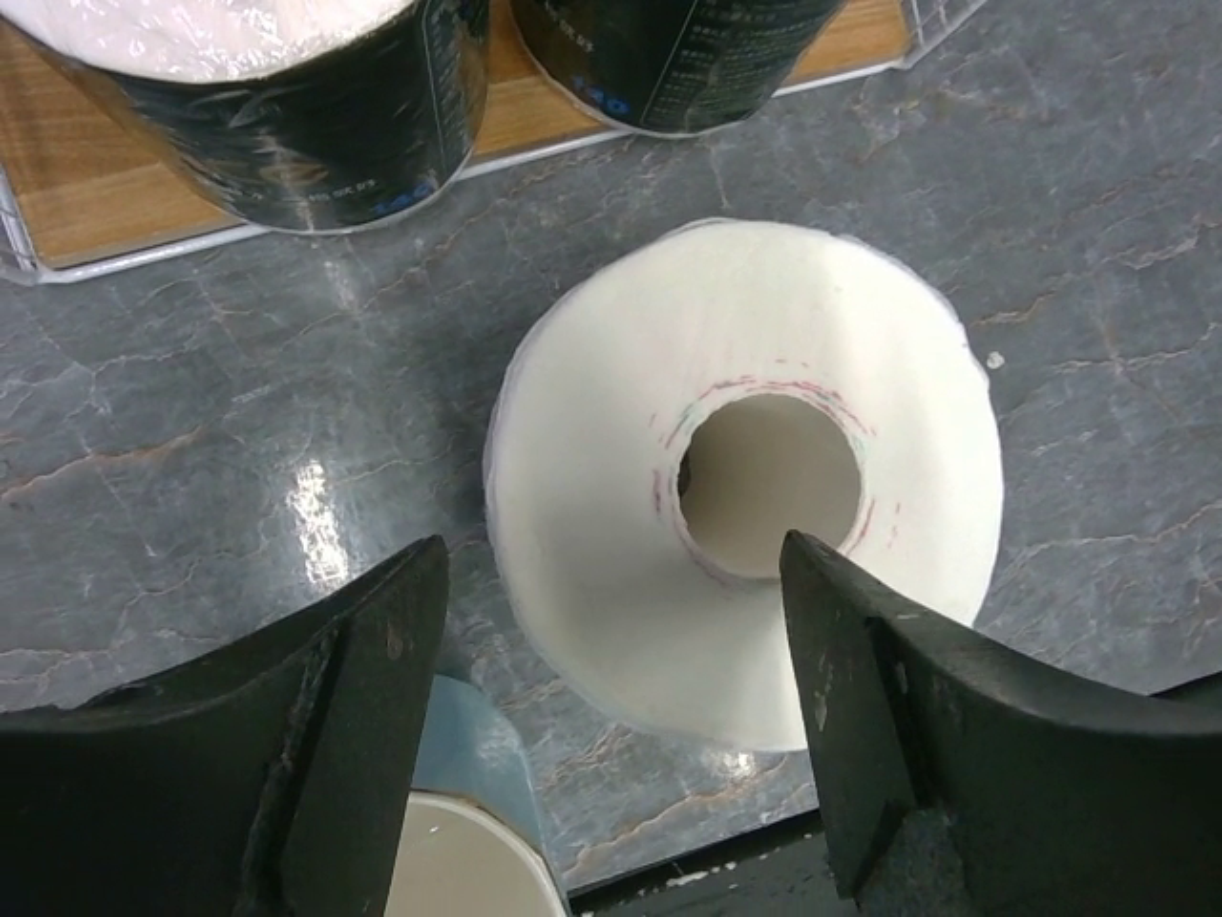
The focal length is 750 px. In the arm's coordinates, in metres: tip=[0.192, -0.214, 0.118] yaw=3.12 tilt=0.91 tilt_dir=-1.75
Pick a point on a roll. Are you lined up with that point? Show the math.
Roll: at (749, 383)
Spot straight below the gripper: (613, 554)
Gap right in the image ≈ 0.026 m
Gap up in the image ≈ 0.035 m
Image right, in the arm's axes = (cos(yaw), sin(yaw)) = (cos(3.12), sin(3.12)) = (-1.000, 0.022)
Image up, in the arm's axes = (-sin(yaw), cos(yaw)) = (-0.022, -1.000)
Move = gap right · image right + gap up · image up = 0.026 · (-1.000, 0.022) + 0.035 · (-0.022, -1.000) = (-0.027, -0.034) m
New position = tip + move = (0.192, -0.214) + (-0.027, -0.034) = (0.165, -0.248) m
Distance to move = √((-0.027)² + (-0.034)²) = 0.043 m
Lined up (within 0.02 m)? 0.043 ≥ 0.02, so no
